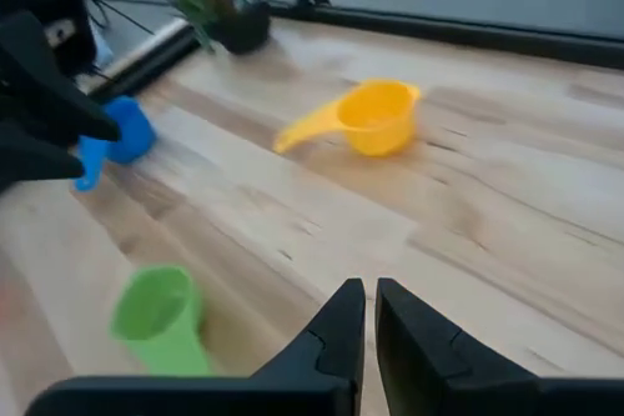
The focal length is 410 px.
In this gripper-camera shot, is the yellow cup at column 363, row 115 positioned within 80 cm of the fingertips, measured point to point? yes
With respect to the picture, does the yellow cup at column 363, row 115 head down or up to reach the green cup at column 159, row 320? down
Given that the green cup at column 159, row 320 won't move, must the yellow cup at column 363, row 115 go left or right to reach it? left
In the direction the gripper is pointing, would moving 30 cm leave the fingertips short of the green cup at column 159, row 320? no
